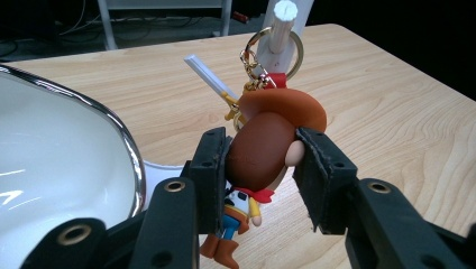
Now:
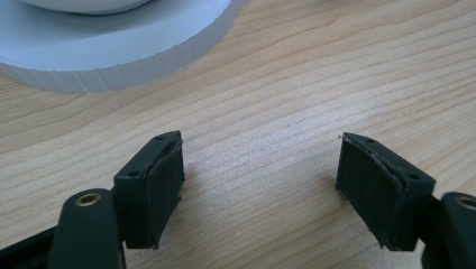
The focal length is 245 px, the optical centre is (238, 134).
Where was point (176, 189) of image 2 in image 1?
on the gripper
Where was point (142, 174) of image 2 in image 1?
on the gripper
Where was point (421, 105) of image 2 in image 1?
out of view
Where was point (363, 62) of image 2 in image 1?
out of view
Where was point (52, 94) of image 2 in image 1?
out of view
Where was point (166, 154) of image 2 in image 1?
on the gripper
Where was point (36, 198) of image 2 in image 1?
out of view
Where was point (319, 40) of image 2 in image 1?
out of view
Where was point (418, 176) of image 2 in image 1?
on the gripper
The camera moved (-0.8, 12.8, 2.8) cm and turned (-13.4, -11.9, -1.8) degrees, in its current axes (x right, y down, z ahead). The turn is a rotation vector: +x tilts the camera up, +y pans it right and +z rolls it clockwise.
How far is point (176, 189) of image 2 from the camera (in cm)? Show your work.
Match in image 1: it moves with the camera, so can't triangulate
Estimated depth ≈ 9.6 cm
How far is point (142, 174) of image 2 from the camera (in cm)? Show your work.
Match in image 1: it moves with the camera, so can't triangulate
Estimated depth ≈ 6.4 cm
